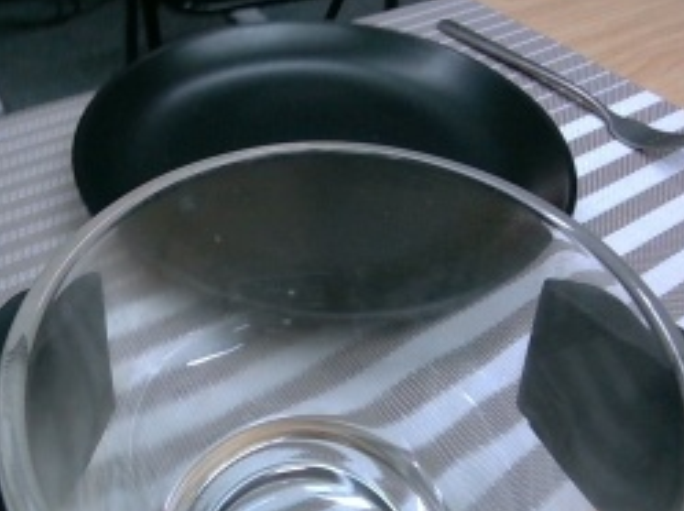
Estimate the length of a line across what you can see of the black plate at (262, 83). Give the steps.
Physical span ≈ 21.0 cm
Opposite edges: (84, 116), (551, 118)
Span in the image = √((551 − 84)² + (118 − 116)²) = 467 px
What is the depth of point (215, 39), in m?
0.309
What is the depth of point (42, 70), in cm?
130.1
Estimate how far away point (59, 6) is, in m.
1.494
